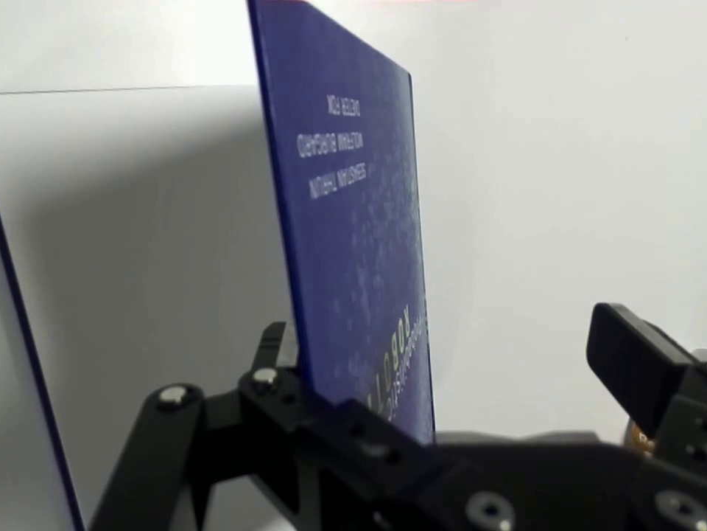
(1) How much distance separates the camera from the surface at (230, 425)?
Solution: 4.3in.
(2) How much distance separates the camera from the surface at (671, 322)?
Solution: 21.0in.
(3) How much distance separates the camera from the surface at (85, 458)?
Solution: 9.8in.
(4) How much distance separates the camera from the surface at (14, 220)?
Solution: 8.7in.
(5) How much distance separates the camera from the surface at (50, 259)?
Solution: 9.1in.
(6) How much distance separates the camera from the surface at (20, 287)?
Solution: 8.9in.
